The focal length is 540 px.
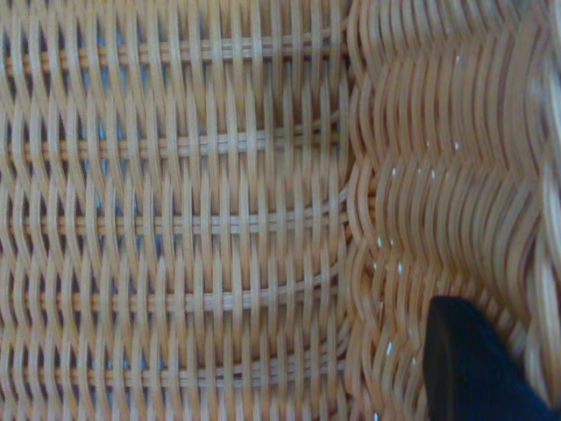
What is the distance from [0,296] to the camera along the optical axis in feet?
0.631

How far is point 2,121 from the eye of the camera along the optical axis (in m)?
0.183
